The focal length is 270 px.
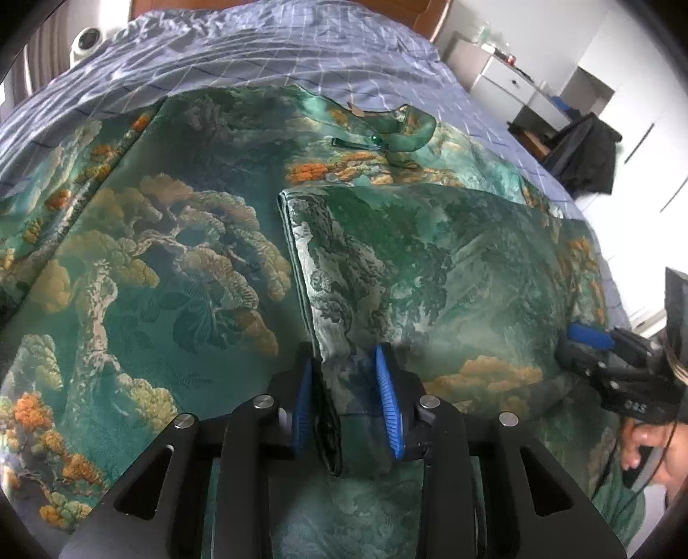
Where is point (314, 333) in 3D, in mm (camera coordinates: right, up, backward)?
(-10, -17, -95)

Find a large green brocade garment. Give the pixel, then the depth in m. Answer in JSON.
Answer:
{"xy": [181, 267], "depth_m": 0.099}

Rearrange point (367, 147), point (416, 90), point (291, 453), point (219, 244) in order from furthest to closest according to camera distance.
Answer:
point (416, 90)
point (367, 147)
point (219, 244)
point (291, 453)

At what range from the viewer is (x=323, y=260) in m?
0.101

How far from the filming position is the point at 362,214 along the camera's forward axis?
0.119 metres

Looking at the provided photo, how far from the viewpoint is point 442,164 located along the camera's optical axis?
218 millimetres

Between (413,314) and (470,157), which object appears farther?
(470,157)

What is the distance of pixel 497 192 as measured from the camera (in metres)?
0.225

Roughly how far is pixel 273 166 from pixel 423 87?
0.579 meters

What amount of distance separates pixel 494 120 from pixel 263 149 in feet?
2.385

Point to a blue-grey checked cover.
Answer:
(241, 56)

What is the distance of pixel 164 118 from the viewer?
133 mm

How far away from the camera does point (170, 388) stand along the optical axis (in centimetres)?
7.2

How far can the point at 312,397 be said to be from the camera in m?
0.088

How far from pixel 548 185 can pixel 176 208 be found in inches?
21.77

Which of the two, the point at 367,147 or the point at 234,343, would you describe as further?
the point at 367,147

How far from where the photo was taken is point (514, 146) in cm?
44.7

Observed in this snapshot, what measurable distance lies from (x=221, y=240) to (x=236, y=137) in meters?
0.095

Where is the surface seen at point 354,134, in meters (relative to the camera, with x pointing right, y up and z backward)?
(0.009, 0.119, -0.187)
